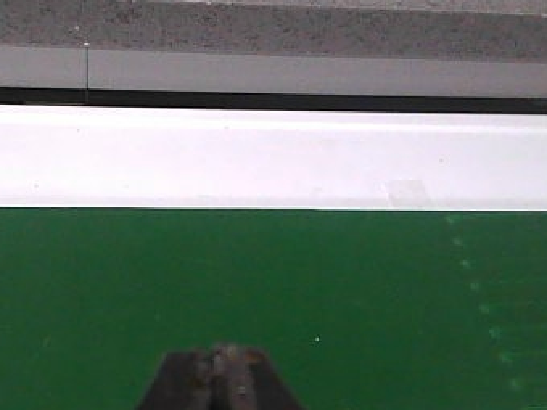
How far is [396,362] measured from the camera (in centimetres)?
38.8

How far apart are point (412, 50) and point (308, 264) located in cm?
23.4

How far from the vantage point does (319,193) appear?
21.91 inches

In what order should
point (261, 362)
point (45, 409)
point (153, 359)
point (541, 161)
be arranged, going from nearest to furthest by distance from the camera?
point (261, 362) < point (45, 409) < point (153, 359) < point (541, 161)

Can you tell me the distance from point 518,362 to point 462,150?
0.242m

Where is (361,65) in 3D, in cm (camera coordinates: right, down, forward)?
(6.4, -10.3, 59.5)

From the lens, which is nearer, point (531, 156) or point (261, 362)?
point (261, 362)

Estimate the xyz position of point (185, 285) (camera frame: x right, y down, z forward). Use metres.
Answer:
(-0.044, 0.041, 0.399)

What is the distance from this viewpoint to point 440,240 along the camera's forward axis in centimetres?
44.9

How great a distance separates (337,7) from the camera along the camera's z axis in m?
0.546

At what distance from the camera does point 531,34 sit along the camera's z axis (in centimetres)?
58.7

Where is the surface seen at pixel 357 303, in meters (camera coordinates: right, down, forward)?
(0.043, 0.050, 0.409)

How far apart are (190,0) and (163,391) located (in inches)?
18.10

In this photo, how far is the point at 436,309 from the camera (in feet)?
1.360

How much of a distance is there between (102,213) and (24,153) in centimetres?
14.3

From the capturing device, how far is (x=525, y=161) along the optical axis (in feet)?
2.010

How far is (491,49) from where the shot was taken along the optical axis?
1.955 feet

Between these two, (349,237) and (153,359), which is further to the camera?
(349,237)

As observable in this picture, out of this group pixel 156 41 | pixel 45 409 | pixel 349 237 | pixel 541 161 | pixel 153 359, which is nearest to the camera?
pixel 45 409

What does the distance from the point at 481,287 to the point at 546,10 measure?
9.49 inches

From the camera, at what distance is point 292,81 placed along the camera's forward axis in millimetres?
599

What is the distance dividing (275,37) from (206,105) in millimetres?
79

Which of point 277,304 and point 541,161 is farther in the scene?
point 541,161
